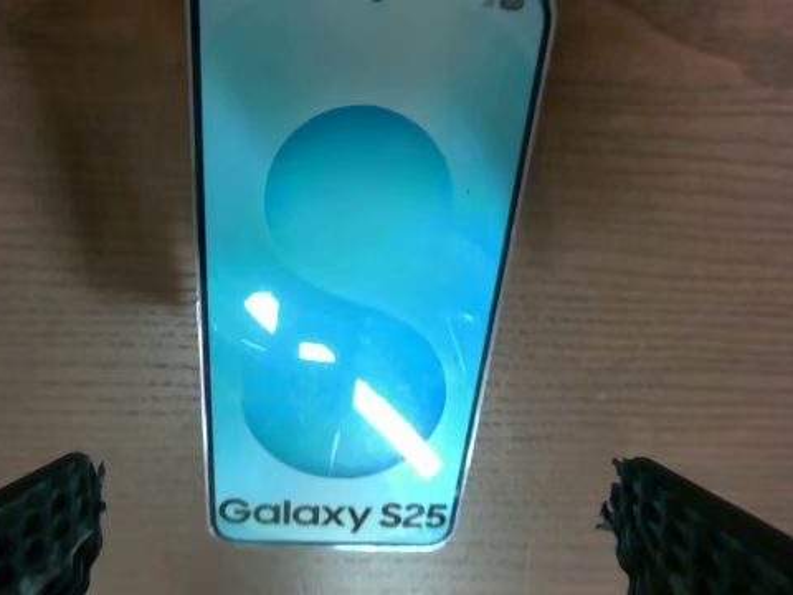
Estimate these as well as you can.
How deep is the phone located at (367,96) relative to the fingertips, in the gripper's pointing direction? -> approx. 4.2 cm
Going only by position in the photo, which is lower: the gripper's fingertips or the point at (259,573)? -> the point at (259,573)
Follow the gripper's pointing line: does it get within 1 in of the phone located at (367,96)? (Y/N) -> N
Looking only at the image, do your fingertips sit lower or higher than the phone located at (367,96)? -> lower
